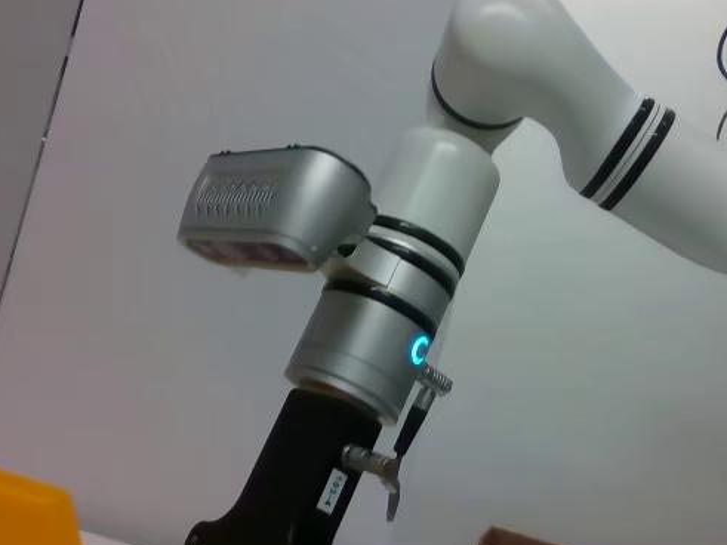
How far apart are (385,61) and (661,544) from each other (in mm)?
2137

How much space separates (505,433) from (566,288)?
45.1cm

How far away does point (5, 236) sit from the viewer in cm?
83.4

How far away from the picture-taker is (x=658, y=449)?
8.365 ft

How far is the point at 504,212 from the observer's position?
2.56 meters

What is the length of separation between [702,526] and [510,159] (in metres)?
1.18

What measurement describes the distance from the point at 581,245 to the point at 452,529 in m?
0.90

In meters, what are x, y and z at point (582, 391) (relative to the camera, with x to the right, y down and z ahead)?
(0.623, 0.340, 2.550)

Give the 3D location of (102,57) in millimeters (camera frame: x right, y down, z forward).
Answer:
(-244, -202, 863)

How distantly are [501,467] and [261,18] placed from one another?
1964 millimetres

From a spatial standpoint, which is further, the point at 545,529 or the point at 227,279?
the point at 545,529

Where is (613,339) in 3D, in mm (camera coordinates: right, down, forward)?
(707, 191, 2535)

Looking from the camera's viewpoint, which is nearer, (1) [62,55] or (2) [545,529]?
(1) [62,55]

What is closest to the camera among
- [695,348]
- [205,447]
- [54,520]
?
[54,520]

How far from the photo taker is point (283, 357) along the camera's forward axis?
0.82 meters

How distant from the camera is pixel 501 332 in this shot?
2552 mm

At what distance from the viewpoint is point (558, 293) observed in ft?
8.33

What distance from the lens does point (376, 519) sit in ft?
2.63

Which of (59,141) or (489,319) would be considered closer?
(59,141)

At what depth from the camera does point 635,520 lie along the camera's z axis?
2.56 meters

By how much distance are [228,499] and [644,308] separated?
1.94 m

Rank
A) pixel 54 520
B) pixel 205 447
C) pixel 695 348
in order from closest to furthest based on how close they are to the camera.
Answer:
pixel 54 520 → pixel 205 447 → pixel 695 348

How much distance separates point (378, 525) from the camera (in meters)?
0.80
